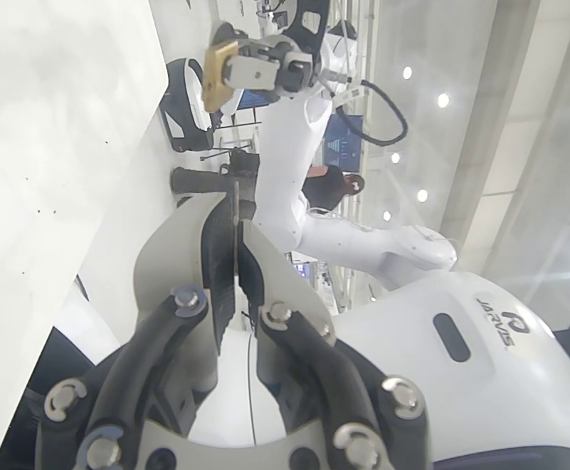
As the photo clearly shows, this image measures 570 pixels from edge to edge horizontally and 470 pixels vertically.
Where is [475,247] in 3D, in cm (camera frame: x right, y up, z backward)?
(283.8, -18.3, -534.6)

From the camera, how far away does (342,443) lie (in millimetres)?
62

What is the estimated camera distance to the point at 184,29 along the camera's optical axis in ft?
11.703

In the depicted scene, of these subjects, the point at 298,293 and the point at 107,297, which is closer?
the point at 298,293

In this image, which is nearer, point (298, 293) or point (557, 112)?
point (298, 293)

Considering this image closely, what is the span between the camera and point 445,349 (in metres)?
0.441

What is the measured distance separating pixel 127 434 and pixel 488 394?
1.455 ft

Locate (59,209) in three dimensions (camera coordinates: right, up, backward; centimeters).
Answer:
(-20.9, 2.4, -29.1)

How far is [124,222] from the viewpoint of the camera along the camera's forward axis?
1.853 m

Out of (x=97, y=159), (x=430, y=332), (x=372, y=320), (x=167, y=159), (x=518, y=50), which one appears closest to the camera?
(x=97, y=159)

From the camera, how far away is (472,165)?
491.9 cm

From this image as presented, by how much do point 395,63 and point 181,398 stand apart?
18.745ft

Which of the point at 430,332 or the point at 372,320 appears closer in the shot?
the point at 430,332

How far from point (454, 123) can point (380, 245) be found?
494.6 cm

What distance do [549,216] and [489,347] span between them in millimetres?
5113

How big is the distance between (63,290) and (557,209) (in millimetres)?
5439

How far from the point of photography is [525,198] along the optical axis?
4781 millimetres

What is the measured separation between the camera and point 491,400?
39.3 centimetres

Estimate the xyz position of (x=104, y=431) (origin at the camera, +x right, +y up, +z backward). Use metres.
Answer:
(-0.033, -0.037, -0.060)

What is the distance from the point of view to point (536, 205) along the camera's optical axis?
4.640 m

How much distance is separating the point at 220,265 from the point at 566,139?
539.4cm

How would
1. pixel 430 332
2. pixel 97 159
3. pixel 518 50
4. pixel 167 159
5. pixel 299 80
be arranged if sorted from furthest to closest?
pixel 518 50
pixel 167 159
pixel 430 332
pixel 97 159
pixel 299 80

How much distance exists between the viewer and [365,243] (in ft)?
2.272
